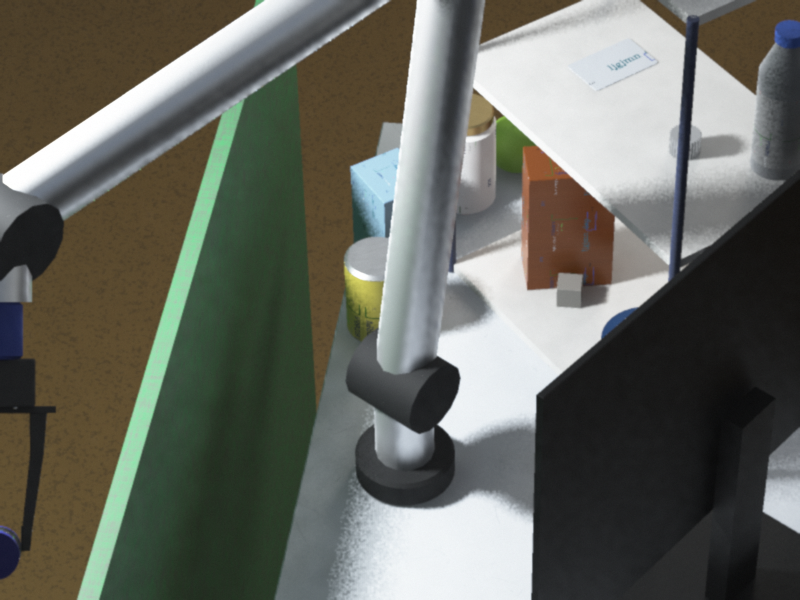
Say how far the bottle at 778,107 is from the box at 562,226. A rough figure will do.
0.4 m
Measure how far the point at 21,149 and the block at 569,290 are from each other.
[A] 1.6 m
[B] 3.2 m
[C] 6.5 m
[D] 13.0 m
A
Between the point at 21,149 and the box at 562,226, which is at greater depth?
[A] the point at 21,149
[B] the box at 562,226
A
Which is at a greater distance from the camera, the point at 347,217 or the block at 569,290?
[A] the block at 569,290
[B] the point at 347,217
B
